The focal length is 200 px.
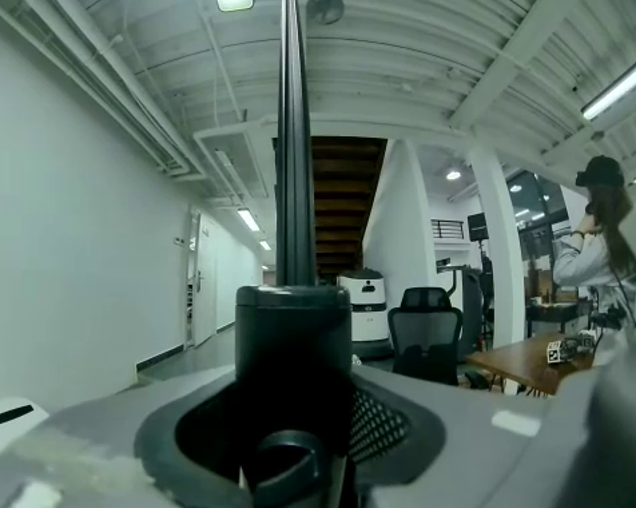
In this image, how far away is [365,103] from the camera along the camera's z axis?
171.5 centimetres

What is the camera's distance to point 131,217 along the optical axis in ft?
4.98

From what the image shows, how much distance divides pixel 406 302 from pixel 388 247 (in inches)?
44.15

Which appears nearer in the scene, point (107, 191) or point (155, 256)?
point (107, 191)

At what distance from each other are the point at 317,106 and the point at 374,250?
1.94 meters

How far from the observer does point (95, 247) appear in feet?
3.51

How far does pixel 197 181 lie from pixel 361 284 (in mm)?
2862

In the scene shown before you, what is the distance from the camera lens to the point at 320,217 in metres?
3.02

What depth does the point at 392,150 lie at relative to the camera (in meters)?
2.24

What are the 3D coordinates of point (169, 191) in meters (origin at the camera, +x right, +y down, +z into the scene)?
(-1.931, -0.850, 2.152)

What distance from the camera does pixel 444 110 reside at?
1747 mm

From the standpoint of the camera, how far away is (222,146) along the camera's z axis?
82.26 inches

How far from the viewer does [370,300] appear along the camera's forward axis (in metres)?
2.40

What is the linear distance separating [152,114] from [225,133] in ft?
2.41

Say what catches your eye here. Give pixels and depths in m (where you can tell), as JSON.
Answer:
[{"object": "black cylindrical fitting", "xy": [293, 349], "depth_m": 0.077}, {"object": "person", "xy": [599, 249]}, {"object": "frame post", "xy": [293, 155]}]

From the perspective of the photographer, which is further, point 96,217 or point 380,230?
point 380,230

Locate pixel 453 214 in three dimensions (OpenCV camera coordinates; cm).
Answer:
(241.1, -69.0, 332.6)

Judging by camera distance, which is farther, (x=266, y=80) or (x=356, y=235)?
(x=356, y=235)
